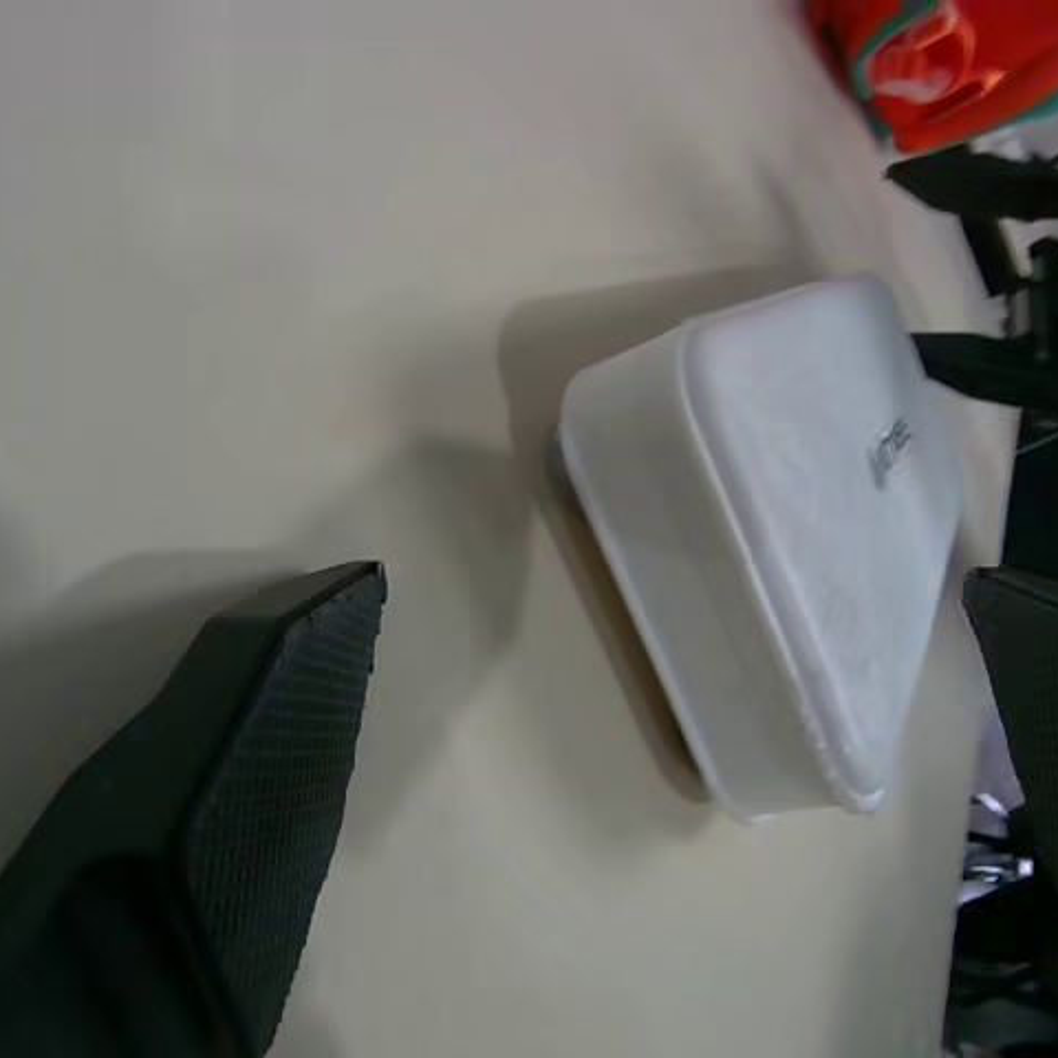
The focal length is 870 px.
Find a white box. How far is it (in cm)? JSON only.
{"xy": [759, 457], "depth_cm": 13.2}
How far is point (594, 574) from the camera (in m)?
0.150
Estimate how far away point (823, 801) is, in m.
0.137
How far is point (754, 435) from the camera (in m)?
0.134
